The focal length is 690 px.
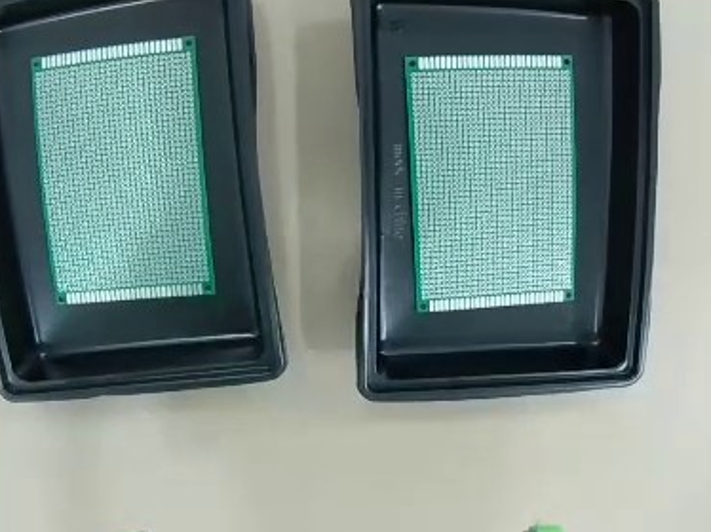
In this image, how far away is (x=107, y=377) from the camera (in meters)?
0.297

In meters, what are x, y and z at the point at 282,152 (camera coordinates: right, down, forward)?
(-0.033, -0.052, 0.307)

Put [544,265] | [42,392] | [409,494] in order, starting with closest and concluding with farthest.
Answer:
[42,392]
[544,265]
[409,494]

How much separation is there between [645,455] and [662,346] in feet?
0.213

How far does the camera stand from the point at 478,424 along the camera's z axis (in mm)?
342

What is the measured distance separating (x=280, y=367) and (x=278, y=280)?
0.044 metres

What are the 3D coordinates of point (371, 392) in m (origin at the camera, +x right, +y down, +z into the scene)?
(0.007, 0.057, 0.304)

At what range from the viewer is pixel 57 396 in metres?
0.295

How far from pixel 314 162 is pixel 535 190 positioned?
0.342ft

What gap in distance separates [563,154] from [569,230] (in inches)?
1.46

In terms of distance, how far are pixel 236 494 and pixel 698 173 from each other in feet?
0.965

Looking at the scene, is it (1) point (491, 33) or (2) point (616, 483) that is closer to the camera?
(1) point (491, 33)

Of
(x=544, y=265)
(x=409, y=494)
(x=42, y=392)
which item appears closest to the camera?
(x=42, y=392)

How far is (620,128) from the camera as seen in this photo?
0.998 feet

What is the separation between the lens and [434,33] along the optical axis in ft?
0.979

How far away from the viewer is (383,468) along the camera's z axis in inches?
13.54

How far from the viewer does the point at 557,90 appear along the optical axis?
0.307 metres

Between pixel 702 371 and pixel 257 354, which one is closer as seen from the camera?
pixel 257 354

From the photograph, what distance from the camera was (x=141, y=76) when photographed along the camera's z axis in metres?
0.293

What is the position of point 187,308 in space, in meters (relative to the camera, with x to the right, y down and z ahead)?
(-0.080, 0.020, 0.318)

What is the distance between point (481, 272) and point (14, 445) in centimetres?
26.2

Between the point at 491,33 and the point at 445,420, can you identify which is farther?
the point at 445,420

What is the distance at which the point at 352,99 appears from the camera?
11.96 inches
